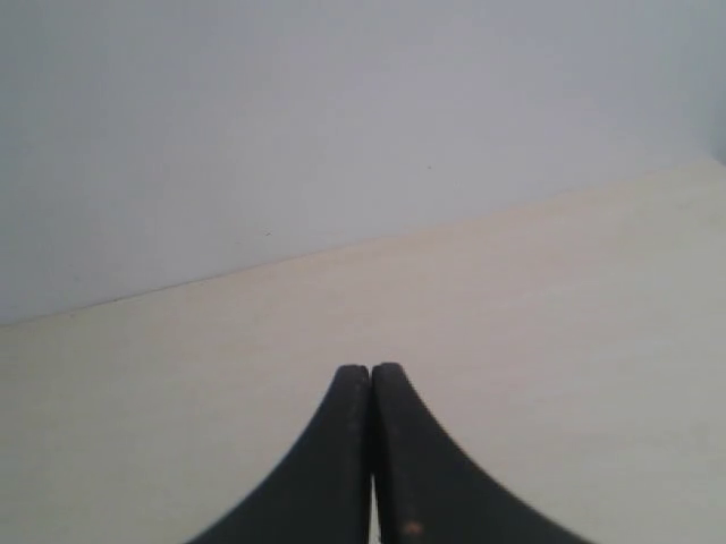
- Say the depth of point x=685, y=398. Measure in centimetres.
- Depth: 44 centimetres.
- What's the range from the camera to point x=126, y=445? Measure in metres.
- It's roughly 0.52 metres from the lens.
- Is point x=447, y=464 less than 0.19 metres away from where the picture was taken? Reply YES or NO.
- YES
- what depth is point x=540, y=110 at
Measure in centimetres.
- Point x=540, y=110 sits about 64 centimetres away.
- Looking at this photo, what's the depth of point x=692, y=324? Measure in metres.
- Looks like 0.50 metres.
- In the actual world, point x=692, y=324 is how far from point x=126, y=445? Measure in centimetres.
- About 52 centimetres apart.
